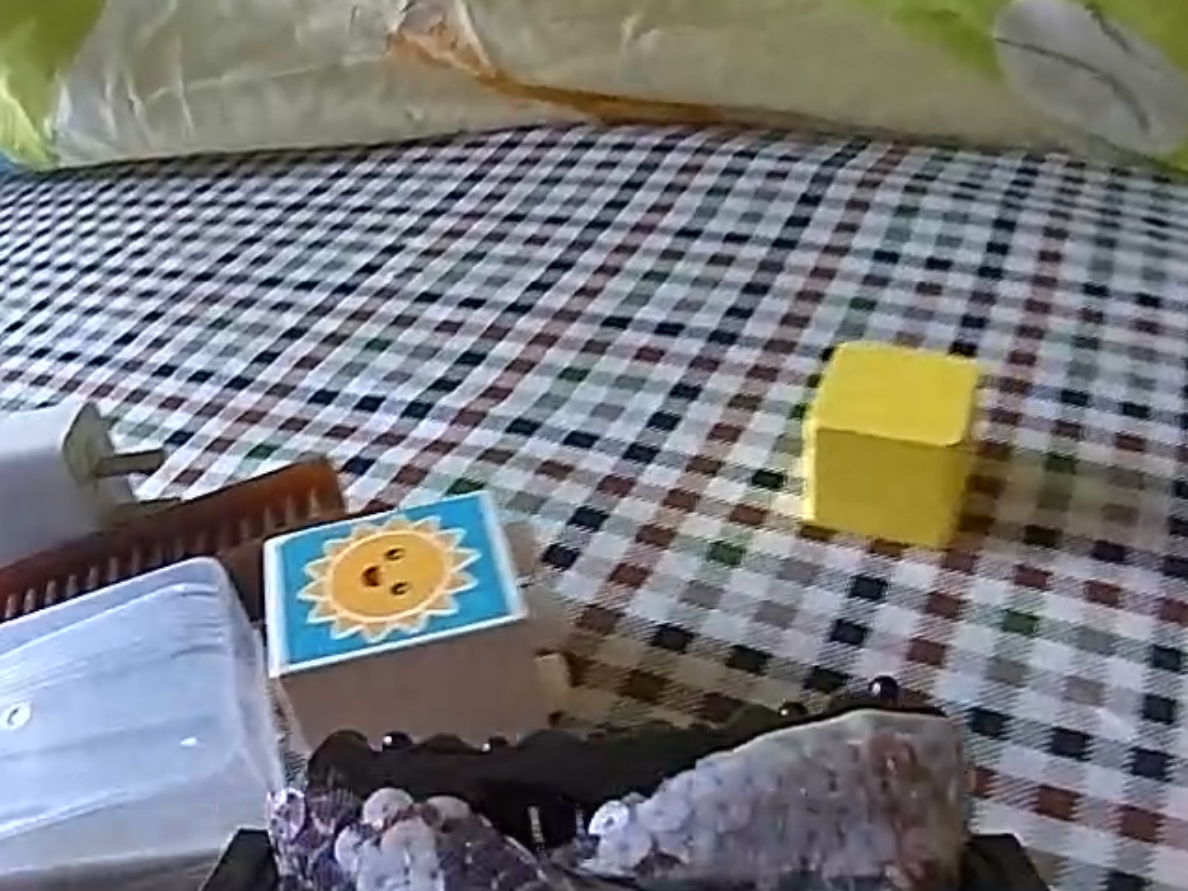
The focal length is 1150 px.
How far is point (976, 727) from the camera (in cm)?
17.6
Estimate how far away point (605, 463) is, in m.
0.236
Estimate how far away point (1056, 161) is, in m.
0.327
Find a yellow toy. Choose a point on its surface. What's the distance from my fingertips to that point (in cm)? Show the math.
Where the fingertips would meet: pixel (628, 867), depth ≈ 12.9 cm
Yellow toy: pixel (890, 424), depth ≈ 19.9 cm
Ahead = object depth − fingertip depth = 19.9 − 12.9 = 7.0 cm
Right of the fingertips ≈ 4.7 cm
Down from the fingertips ≈ -5.9 cm
Total distance = √(ahead² + right² + down²) = √(7.0² + 4.7² + (-5.9)²) = 10.3 cm
